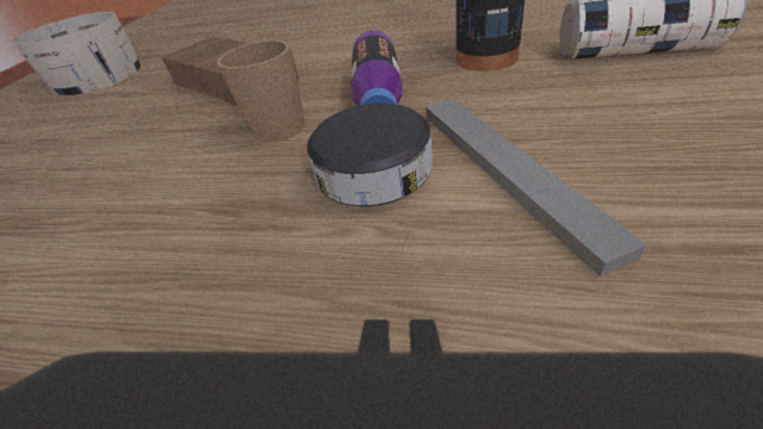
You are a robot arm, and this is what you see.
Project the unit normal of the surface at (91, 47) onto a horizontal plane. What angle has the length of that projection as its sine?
89°
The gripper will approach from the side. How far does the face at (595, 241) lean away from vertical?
90°
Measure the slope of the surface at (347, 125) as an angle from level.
0°
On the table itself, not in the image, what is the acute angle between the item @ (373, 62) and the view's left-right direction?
87°
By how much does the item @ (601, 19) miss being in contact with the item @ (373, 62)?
15.9 cm
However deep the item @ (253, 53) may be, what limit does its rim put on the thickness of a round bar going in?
5.3 cm
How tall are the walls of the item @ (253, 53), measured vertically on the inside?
6.6 cm
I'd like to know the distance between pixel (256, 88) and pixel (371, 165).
13.0 cm
